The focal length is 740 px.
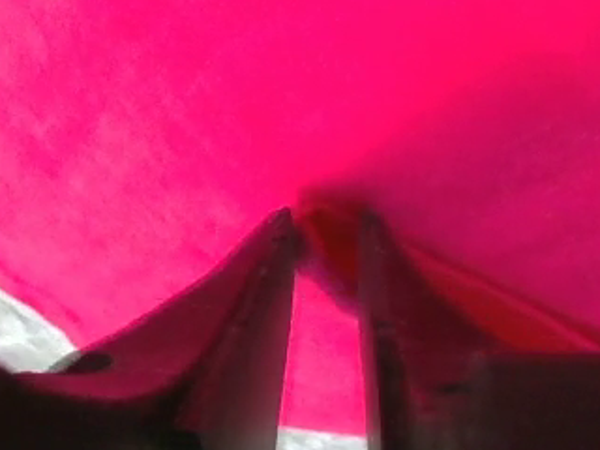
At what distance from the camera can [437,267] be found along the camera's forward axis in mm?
153

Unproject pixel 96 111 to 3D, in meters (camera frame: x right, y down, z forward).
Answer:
(-0.042, -0.024, 0.153)

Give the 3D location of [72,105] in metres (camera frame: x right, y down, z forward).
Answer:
(-0.047, -0.025, 0.154)

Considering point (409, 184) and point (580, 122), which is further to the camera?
point (409, 184)

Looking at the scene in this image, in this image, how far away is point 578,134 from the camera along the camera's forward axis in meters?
0.121

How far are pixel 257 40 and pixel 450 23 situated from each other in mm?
34

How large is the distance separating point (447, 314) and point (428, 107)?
0.046 metres

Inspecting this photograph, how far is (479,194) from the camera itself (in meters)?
0.137

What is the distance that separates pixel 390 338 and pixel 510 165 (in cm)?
5.7

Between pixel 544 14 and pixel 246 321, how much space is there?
0.063 metres

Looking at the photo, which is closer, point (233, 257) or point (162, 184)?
point (233, 257)

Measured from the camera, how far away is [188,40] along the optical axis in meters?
0.132

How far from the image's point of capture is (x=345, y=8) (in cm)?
11.8

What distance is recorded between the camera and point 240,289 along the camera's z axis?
0.104 meters

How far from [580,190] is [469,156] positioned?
0.021 meters

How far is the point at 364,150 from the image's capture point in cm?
13.8

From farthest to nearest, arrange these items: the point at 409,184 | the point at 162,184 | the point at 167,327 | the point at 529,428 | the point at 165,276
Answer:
the point at 165,276 → the point at 162,184 → the point at 409,184 → the point at 167,327 → the point at 529,428

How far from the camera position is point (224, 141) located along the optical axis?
0.148 meters

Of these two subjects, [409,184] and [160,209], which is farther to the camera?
[160,209]

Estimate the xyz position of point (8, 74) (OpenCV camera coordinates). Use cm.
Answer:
(-6.0, -3.1, 15.3)

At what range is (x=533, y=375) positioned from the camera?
3.4 cm

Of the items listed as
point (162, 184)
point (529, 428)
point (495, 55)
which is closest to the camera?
point (529, 428)

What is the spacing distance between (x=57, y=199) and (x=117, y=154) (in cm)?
2.7
